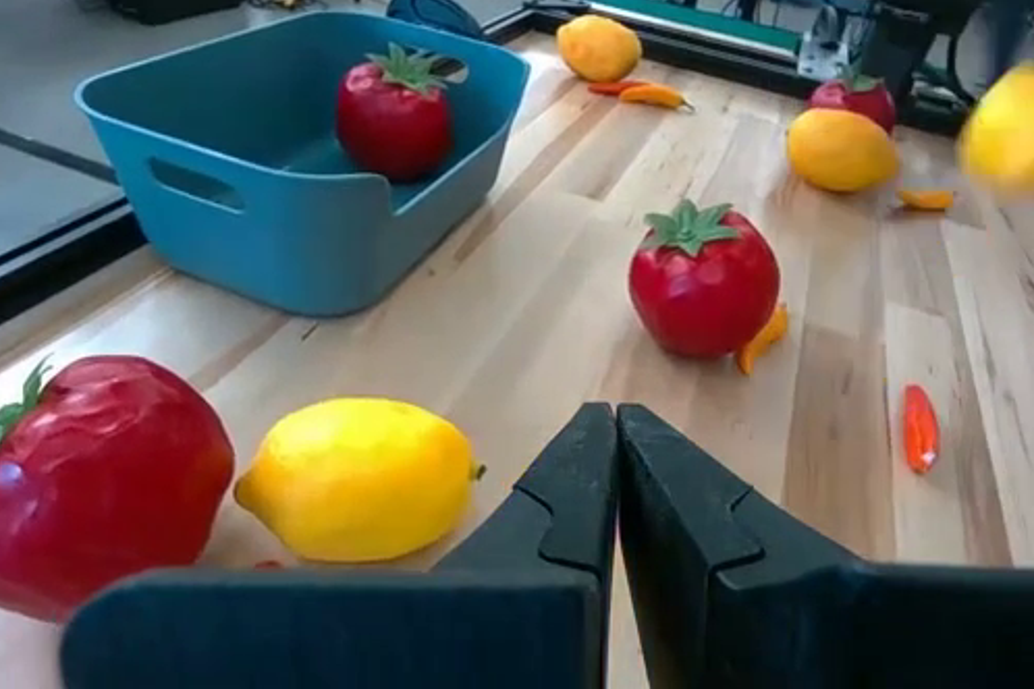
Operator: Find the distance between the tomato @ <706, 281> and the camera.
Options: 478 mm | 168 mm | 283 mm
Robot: 283 mm
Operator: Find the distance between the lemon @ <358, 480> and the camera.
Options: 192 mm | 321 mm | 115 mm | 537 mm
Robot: 192 mm
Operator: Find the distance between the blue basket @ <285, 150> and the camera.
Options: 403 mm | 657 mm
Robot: 403 mm
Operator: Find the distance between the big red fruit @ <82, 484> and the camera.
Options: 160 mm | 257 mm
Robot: 160 mm
